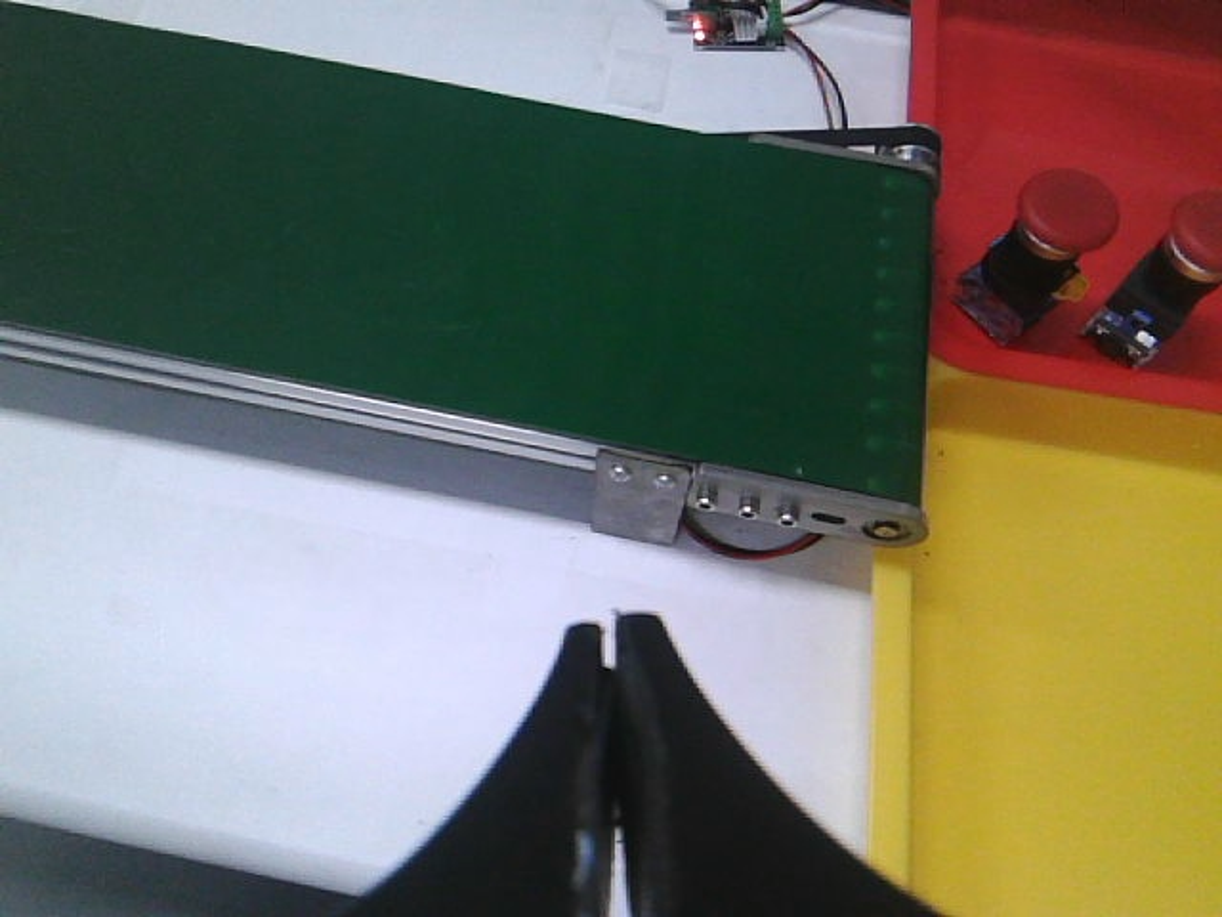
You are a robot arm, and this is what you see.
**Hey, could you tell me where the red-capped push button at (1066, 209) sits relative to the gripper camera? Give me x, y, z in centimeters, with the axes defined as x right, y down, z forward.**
(17.6, -8.7, 36.2)

